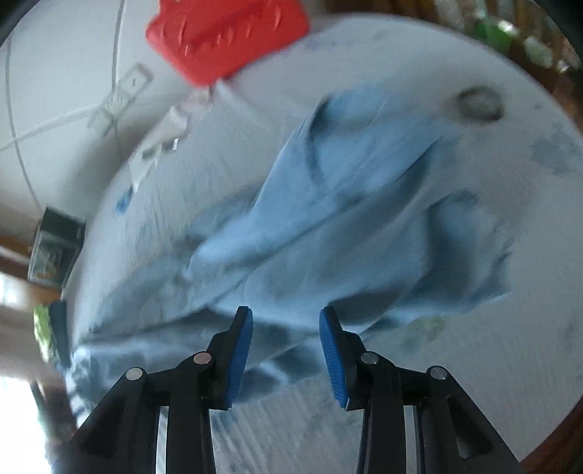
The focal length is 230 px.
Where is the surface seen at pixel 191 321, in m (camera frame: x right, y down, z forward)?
(-0.111, 0.092, 0.229)

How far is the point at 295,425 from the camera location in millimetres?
155

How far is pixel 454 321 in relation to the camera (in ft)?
0.46

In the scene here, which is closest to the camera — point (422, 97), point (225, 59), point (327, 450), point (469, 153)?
point (327, 450)

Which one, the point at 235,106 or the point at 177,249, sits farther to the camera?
the point at 235,106

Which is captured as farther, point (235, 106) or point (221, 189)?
point (235, 106)

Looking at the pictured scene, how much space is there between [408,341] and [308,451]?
13.1 centimetres

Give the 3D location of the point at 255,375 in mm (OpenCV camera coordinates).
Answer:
(-32, 121, 178)

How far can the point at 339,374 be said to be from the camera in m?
0.07

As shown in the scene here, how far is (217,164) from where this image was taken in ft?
1.04

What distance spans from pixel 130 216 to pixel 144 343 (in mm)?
279

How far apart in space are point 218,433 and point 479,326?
0.895 ft

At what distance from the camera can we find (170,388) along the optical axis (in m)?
0.06

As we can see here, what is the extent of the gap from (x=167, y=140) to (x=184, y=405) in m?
0.53

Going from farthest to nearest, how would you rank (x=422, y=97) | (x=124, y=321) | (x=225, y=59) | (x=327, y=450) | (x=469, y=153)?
(x=225, y=59) → (x=124, y=321) → (x=422, y=97) → (x=469, y=153) → (x=327, y=450)

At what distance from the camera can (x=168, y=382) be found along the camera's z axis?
0.200ft

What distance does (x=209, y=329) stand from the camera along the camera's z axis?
0.21 metres

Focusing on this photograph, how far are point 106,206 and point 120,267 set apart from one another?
0.29 m

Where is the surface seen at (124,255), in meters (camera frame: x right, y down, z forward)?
(-0.322, 0.031, 0.365)

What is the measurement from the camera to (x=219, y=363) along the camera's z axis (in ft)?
0.23

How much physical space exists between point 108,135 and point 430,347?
0.94 meters

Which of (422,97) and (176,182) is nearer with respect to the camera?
(422,97)

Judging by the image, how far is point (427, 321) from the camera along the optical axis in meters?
0.15
